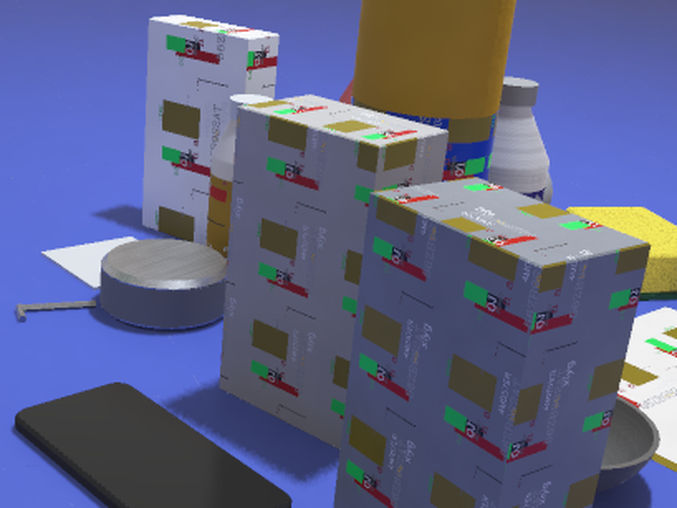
[request] How far is the phone @ x=153, y=469 from where the picture was taken? Give it in metres.
[reply] 0.514 meters
[request] How far is the box @ x=307, y=247 from where the picture was taken? Give it in metres.
[reply] 0.550 meters
[request] How far is point x=93, y=67 from where the picture was taken? Give it in metres.
[reply] 1.443 meters
[request] How far is point x=601, y=431 from where the picture was taken? Give it in metres.
[reply] 0.444 meters
[request] How far is point x=136, y=313 from where the picture was taken? Give it in metres.
[reply] 0.674 meters
[request] How far is point x=475, y=374 from where the picture was taken? Give it in metres.
[reply] 0.415 meters
[request] From the camera's point of view, is point x=575, y=116 or point x=10, y=115 farther away?
[reply] Point x=575, y=116
[request] Report the depth value at point x=316, y=194. Give it in metres.
[reply] 0.539 meters
